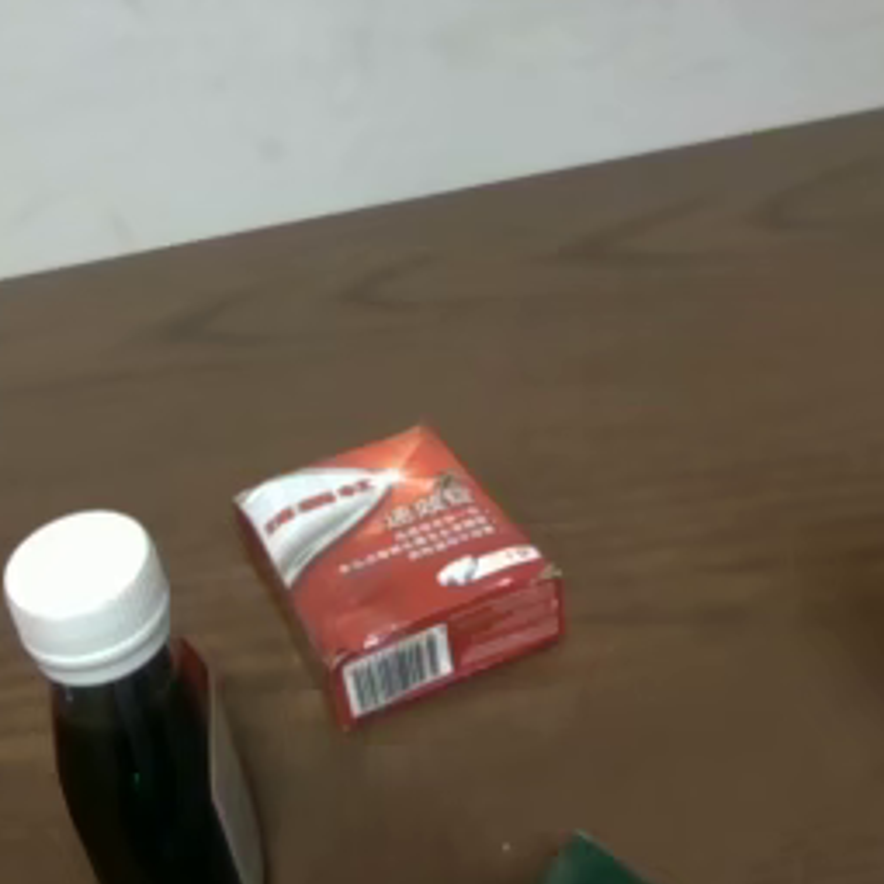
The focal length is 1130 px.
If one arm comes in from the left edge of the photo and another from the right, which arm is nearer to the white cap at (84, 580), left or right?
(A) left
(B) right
(A)
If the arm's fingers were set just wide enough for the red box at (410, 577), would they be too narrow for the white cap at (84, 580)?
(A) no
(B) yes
(A)
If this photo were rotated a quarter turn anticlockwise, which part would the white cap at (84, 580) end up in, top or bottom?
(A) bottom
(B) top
(A)
